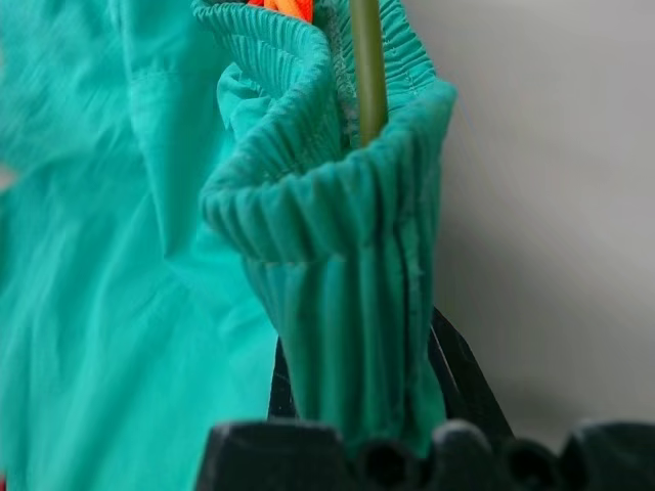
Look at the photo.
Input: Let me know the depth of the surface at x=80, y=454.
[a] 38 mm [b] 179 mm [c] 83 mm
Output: b
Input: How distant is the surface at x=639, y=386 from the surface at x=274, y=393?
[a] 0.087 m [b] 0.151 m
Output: b
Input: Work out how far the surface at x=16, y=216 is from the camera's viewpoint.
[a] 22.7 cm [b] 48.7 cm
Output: a
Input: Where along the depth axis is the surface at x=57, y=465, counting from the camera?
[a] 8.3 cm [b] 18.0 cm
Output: b
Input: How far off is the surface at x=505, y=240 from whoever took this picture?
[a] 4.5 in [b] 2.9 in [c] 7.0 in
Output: c
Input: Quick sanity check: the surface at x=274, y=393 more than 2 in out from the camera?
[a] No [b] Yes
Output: b
